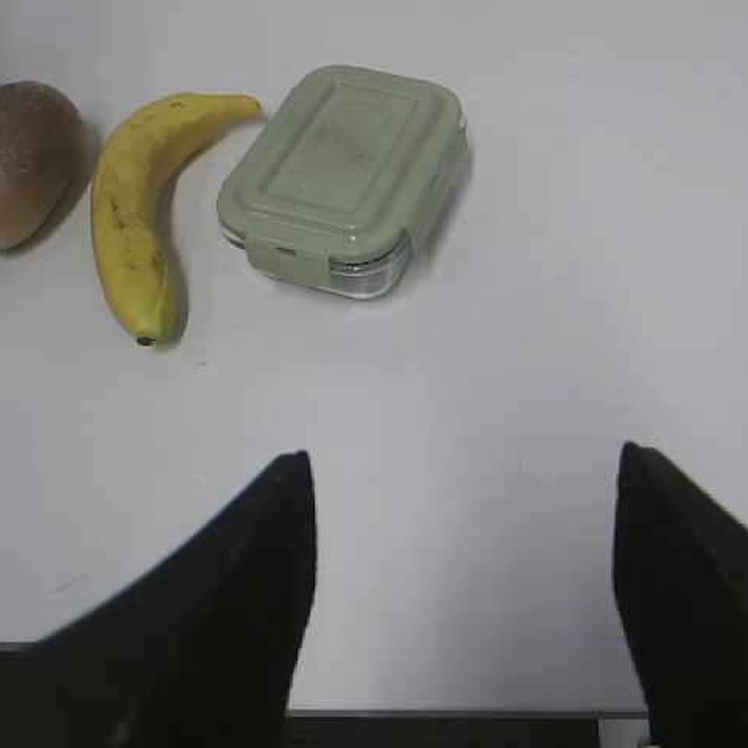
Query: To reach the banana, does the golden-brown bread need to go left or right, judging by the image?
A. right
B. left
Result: A.
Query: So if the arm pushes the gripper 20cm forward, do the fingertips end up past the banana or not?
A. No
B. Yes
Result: A.
